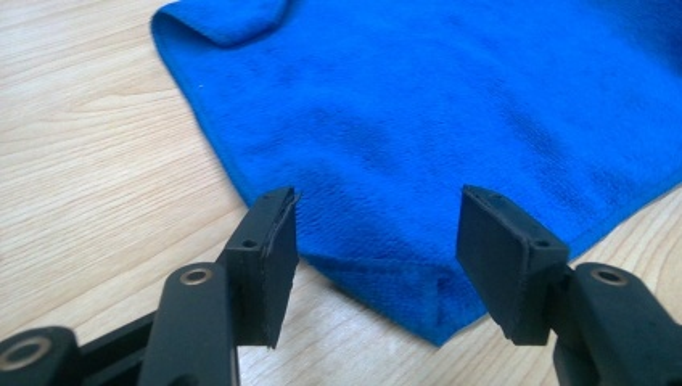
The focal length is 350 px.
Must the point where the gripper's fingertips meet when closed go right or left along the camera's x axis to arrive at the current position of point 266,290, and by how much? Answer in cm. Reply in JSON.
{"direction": "left", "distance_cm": 2.5}

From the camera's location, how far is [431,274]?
112 millimetres

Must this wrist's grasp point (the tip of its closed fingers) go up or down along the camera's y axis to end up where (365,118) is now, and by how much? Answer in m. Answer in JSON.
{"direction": "up", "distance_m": 0.045}

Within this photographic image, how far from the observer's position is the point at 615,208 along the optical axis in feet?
0.49

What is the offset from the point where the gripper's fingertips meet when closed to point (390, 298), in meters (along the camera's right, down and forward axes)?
(0.008, 0.030, 0.011)

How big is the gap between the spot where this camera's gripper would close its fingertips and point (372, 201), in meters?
0.03

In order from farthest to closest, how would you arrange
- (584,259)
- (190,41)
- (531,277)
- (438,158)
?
(190,41), (438,158), (584,259), (531,277)

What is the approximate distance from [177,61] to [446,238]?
17.5 centimetres

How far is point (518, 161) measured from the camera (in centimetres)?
16.3

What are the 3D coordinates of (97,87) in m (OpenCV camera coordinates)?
(-0.134, -0.058, 0.190)

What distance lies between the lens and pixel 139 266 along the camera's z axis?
134 mm

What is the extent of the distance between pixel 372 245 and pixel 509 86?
0.13 meters

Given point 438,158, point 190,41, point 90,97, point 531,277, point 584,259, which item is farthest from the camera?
point 190,41

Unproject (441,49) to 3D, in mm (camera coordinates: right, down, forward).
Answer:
(60, -87, 209)

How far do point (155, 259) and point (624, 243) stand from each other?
18.9 cm

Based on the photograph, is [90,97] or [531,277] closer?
[531,277]

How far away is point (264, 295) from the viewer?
72mm

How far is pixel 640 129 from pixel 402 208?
0.14m

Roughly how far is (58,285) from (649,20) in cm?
35.8

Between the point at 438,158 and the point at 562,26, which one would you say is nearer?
the point at 438,158

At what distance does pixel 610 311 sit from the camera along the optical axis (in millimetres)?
54

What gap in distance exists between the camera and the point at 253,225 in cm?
8.1

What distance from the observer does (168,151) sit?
16.5 centimetres

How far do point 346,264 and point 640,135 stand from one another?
0.16 meters

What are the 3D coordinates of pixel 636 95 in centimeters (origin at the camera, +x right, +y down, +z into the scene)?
(16.2, -5.4, 19.0)

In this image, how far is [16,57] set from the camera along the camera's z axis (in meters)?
0.20
